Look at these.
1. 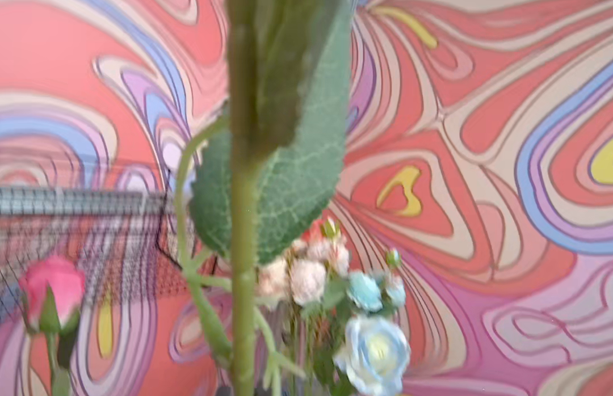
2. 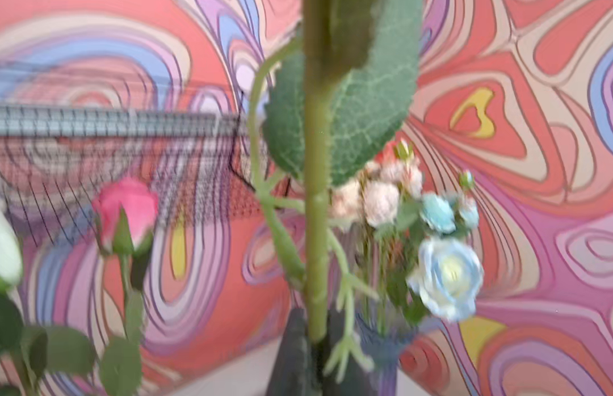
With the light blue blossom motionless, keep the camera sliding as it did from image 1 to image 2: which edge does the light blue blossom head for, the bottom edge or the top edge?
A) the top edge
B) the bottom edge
A)

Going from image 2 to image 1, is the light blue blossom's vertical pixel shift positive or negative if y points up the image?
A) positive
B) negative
B)

